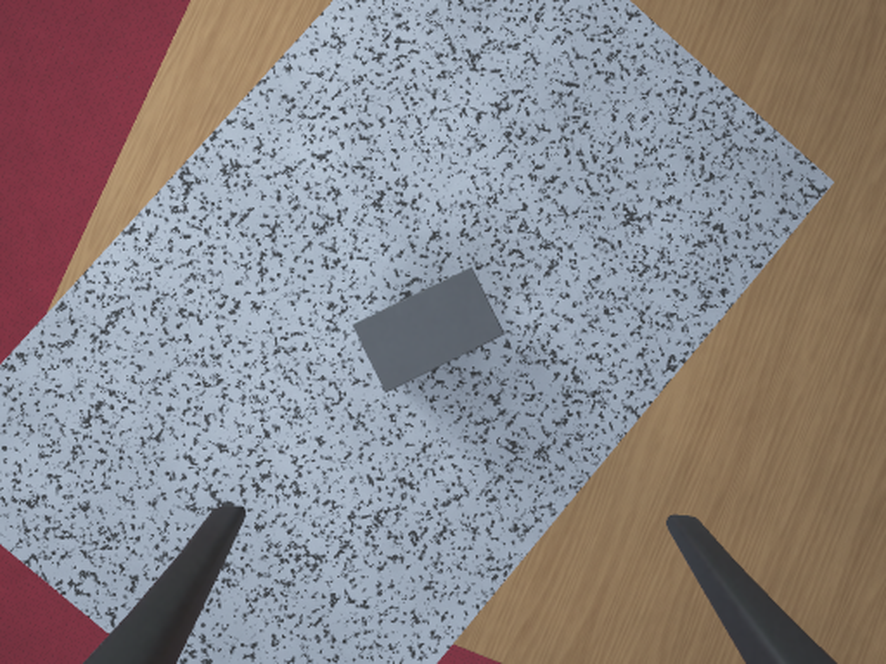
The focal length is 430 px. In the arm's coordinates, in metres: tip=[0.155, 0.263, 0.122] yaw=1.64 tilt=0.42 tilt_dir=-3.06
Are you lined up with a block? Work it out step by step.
Block: at (428, 329)
Spot straight below the gripper: (437, 402)
Gap right in the image ~ -0.009 m
Gap up in the image ~ 0.045 m
Image right, in the arm's axes = (cos(yaw), sin(yaw)) = (cos(1.64), sin(1.64)) = (-0.069, 0.998)
Image up, in the arm's axes = (-sin(yaw), cos(yaw)) = (-0.998, -0.069)
Move = gap right * image right + gap up * image up = -0.009 * (-0.069, 0.998) + 0.045 * (-0.998, -0.069) = (-0.044, -0.012) m
Target = tip + move = (0.155, 0.263) + (-0.044, -0.012) = (0.111, 0.251) m
Length of the move = sqrt((-0.044)**2 + (-0.012)**2) = 0.046 m
Lined up (within 0.02 m)? 0.046 >= 0.02, so no
